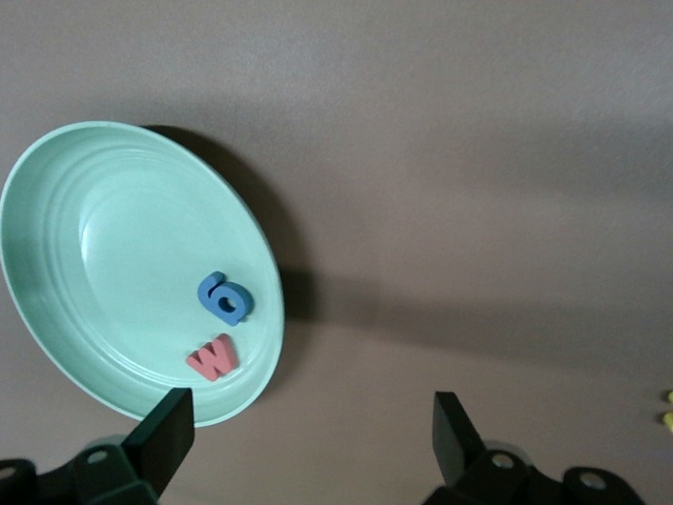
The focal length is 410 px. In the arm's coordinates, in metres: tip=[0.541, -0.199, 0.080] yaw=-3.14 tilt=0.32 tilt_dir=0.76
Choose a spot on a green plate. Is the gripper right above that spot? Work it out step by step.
Green plate: at (118, 221)
Spot straight below the gripper: (356, 317)
Offset right in the image ≈ -0.155 m
Offset up in the image ≈ 0.054 m
Image right, in the arm's axes = (cos(yaw), sin(yaw)) = (cos(-3.14), sin(-3.14)) = (-1.000, -0.002)
Image up, in the arm's axes = (-sin(yaw), cos(yaw)) = (0.002, -1.000)
Move = offset right * image right + offset up * image up = -0.155 * (-1.000, -0.002) + 0.054 * (0.002, -1.000) = (0.155, -0.054) m
Goal = tip + move = (0.541, -0.199) + (0.155, -0.054) = (0.696, -0.253) m
Length of the move = sqrt(0.155^2 + (-0.054)^2) = 0.164 m
Lined up (within 0.02 m)? 0.164 >= 0.02, so no
